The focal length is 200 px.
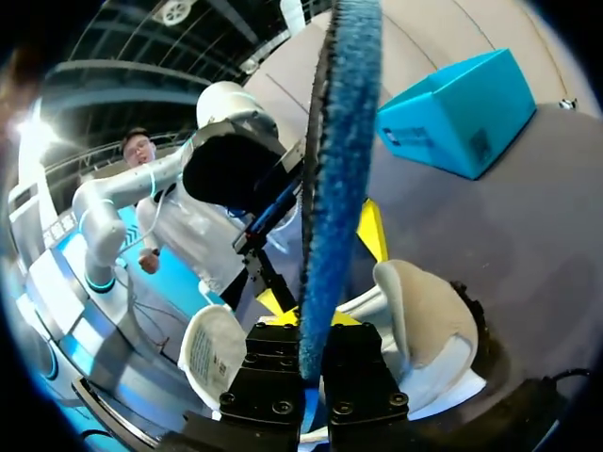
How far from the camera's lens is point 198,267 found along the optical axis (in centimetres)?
84.9

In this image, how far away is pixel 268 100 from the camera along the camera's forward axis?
59.77 inches

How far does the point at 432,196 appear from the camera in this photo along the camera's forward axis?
0.904 feet

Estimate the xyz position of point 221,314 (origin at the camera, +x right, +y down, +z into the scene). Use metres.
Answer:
(-0.061, 0.054, 0.113)

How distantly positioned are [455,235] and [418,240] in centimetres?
5.4

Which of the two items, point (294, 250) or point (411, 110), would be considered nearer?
point (411, 110)

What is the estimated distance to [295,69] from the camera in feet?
4.255

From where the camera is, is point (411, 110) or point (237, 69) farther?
point (237, 69)

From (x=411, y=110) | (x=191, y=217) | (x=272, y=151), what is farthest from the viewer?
(x=191, y=217)

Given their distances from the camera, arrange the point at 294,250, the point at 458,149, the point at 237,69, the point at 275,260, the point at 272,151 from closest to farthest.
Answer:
1. the point at 272,151
2. the point at 458,149
3. the point at 294,250
4. the point at 275,260
5. the point at 237,69

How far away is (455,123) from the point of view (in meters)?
0.183

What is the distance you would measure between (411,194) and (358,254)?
148mm

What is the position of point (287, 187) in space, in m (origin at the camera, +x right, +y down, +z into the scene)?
(-0.023, -0.038, 0.169)

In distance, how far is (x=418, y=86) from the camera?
1.428ft

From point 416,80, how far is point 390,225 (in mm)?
1789

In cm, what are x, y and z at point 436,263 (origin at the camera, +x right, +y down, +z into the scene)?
(13.7, 3.5, 19.1)

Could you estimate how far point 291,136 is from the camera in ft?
5.563

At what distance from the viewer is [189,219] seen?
0.797 metres

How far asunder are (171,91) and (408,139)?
5613 millimetres

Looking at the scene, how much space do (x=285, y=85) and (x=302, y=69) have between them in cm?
22.3

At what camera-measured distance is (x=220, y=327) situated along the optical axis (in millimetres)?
107

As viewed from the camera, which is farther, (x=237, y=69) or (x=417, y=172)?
(x=237, y=69)

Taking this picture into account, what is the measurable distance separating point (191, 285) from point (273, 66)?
2518 millimetres
